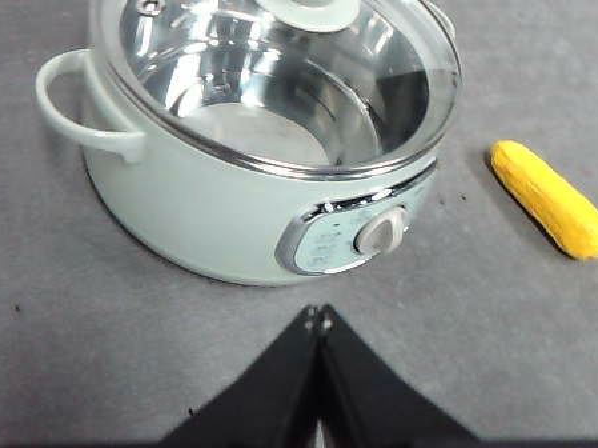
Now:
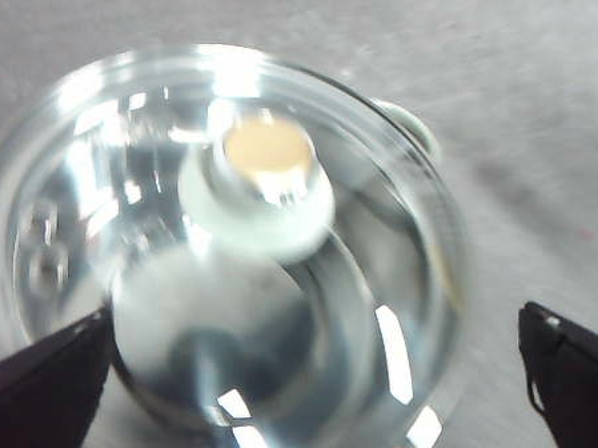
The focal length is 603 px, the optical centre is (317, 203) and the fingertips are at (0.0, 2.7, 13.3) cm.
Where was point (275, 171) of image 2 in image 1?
out of view
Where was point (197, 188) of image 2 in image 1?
out of view
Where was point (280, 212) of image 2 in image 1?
[318, 2]
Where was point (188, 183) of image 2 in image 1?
out of view
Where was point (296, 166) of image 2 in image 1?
out of view
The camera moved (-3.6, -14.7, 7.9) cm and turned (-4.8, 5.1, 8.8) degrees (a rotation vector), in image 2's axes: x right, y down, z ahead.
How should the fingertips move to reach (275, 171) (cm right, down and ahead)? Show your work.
In image 1: out of view, so can't triangulate
Depth by eye ≈ 25.4 cm
Right of the camera = (x - centre x) × depth / focal length = (275 - 317) × 25.4 / 603 = -1.8 cm
Down from the camera = (y - centre y) × depth / focal length = (171 - 203) × 25.4 / 603 = -1.3 cm
From the fingertips = (right, down, depth) - fingertips = (-1.8, -1.3, 25.4) - (0.0, 2.7, 13.3) = (-1.8, -4.0, 12.1) cm
Is that point where the fingertips would close? no
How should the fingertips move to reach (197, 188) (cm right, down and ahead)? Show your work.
In image 1: out of view, so can't triangulate
Depth by eye ≈ 26.8 cm
Right of the camera = (x - centre x) × depth / focal length = (197 - 317) × 26.8 / 603 = -5.3 cm
Down from the camera = (y - centre y) × depth / focal length = (188 - 203) × 26.8 / 603 = -0.7 cm
From the fingertips = (right, down, depth) - fingertips = (-5.3, -0.7, 26.8) - (0.0, 2.7, 13.3) = (-5.3, -3.4, 13.5) cm
Is that point where the fingertips would close? no
